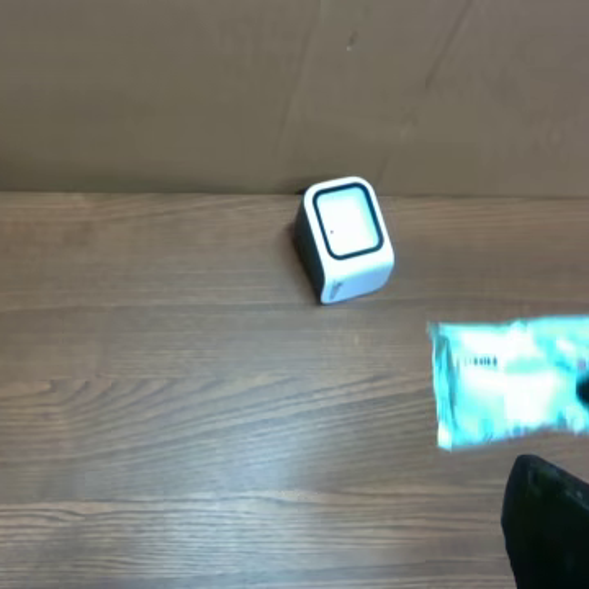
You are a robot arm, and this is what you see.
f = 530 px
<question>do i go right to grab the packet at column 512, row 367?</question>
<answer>Yes</answer>
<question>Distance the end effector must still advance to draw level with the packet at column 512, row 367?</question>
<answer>21.0 centimeters</answer>
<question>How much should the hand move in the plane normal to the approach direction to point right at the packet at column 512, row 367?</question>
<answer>Right: 18.5 centimeters, down: 11.5 centimeters</answer>
